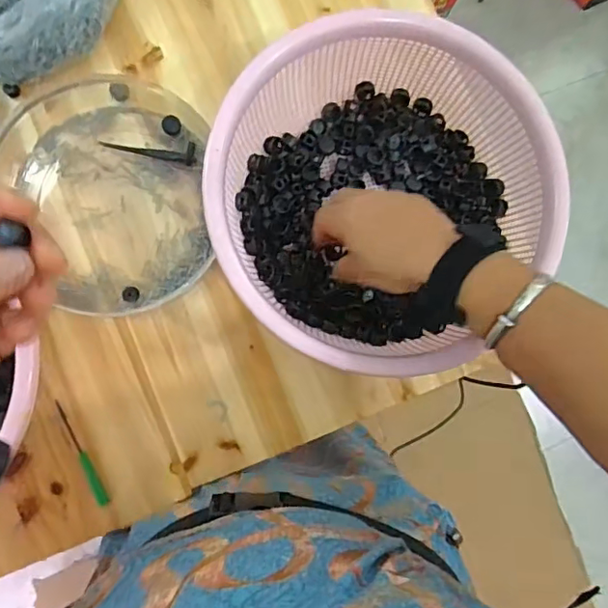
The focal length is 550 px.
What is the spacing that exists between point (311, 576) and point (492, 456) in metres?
1.392

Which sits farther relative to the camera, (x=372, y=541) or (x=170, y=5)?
(x=170, y=5)

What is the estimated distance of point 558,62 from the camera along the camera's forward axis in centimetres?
141.0

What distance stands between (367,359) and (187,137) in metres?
0.259

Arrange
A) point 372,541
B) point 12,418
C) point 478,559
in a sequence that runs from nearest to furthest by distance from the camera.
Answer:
point 372,541
point 12,418
point 478,559

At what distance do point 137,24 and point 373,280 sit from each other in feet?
1.116

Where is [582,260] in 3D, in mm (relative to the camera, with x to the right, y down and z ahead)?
(688, -109, 1365)

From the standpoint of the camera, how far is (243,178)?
47.9cm

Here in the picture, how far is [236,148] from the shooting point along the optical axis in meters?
0.473

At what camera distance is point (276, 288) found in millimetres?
468

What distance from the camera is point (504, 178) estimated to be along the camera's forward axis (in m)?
0.503

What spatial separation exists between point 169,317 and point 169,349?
29 mm

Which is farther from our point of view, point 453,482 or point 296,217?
point 453,482

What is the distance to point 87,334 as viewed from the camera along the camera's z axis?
1.615 feet

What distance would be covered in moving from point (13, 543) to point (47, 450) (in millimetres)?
82

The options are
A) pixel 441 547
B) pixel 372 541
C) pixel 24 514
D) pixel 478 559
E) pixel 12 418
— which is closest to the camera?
pixel 372 541

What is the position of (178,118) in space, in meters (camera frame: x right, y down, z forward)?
(-0.113, -0.167, 0.497)

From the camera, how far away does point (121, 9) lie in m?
0.510

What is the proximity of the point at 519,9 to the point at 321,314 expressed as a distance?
1.329 meters

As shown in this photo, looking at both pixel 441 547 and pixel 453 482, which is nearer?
pixel 441 547

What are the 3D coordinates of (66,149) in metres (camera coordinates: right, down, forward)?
(-0.213, -0.139, 0.495)

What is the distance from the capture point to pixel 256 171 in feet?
1.595

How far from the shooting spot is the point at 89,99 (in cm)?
50.8
